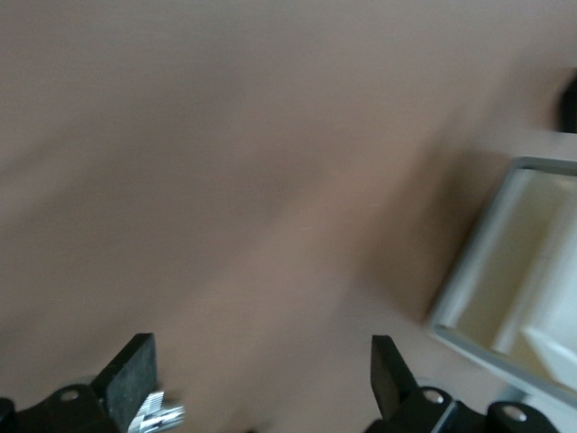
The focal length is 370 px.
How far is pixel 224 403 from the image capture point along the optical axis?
0.32 metres

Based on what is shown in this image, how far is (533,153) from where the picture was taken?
58.7 centimetres

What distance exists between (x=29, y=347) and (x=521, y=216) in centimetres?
55.6

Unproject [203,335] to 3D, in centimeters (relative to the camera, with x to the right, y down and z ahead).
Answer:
(-6.7, 9.3, 28.5)

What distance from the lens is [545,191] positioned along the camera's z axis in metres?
0.49

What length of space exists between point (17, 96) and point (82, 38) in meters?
0.04

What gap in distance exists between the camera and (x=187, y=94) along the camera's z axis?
22.6cm

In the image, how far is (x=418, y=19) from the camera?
334mm

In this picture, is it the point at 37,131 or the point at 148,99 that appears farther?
the point at 148,99

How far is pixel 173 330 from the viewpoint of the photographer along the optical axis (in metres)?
0.27

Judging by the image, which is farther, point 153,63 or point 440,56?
point 440,56

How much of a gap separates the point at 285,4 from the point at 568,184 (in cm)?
43.4

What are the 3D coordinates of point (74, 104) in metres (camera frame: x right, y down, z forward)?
(-0.114, -0.060, 0.192)

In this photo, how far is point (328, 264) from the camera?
35.3 cm

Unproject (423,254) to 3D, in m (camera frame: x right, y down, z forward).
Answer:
(0.170, 0.047, 0.459)

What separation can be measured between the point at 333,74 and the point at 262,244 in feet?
0.49

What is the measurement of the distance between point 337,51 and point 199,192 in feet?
0.51

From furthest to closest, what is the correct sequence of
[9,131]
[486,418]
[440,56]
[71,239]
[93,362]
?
[440,56], [93,362], [71,239], [9,131], [486,418]

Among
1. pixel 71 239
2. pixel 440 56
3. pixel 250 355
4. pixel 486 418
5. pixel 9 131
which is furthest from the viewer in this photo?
pixel 440 56

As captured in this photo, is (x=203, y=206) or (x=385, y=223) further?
(x=385, y=223)

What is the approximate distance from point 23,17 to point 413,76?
0.31 meters

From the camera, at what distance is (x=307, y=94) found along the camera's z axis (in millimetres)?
283

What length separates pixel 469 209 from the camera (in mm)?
505
